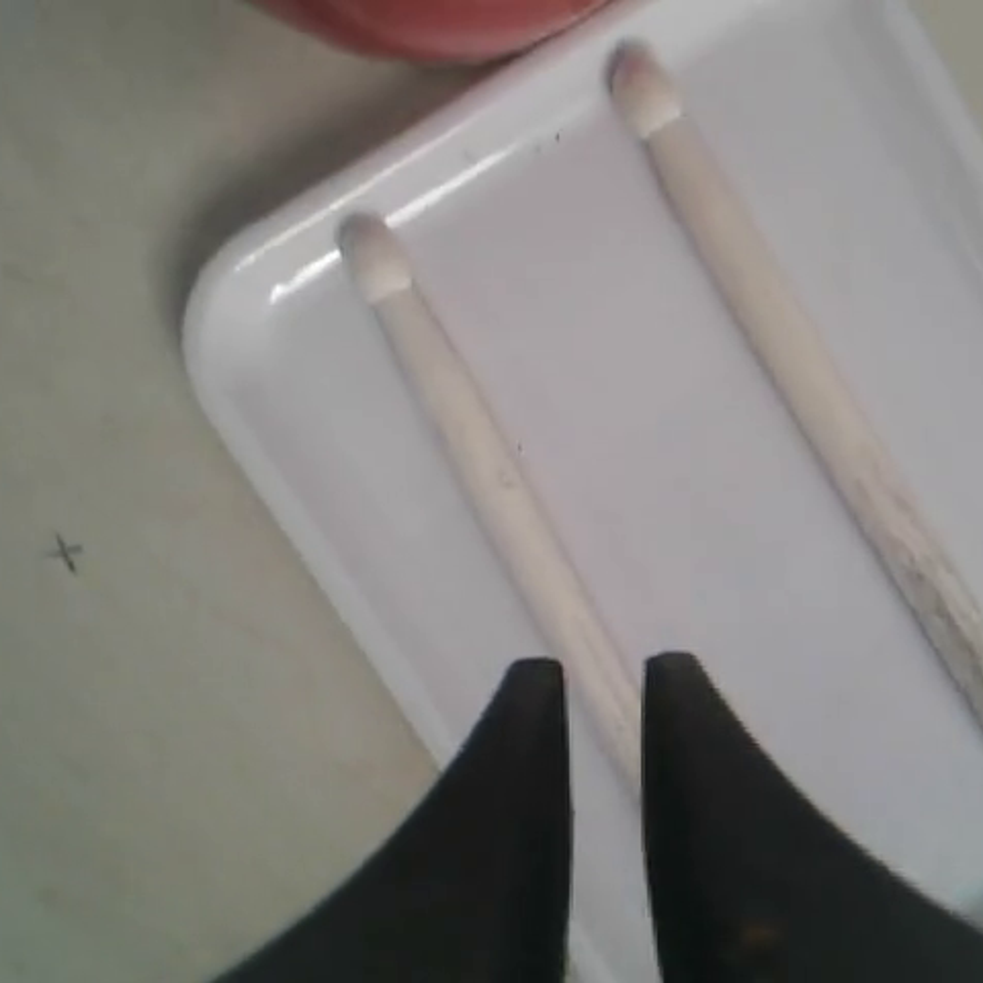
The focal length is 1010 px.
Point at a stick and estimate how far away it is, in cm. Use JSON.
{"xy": [740, 261], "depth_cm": 25.4}
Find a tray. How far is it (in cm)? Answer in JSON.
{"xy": [707, 533], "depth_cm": 26.1}
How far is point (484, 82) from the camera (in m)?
0.238
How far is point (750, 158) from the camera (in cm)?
25.5
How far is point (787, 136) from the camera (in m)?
0.255
